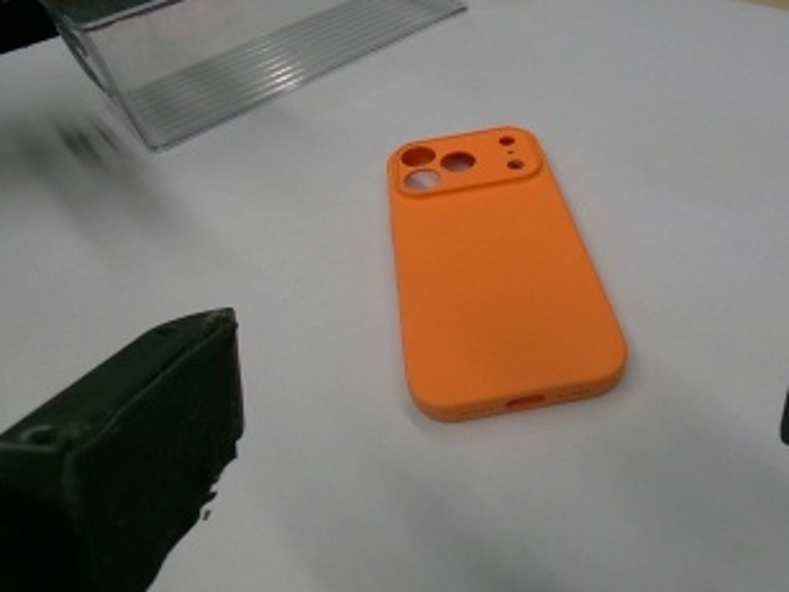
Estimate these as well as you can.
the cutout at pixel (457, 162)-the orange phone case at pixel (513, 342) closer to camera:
the orange phone case
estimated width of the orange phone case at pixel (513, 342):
7.3 centimetres
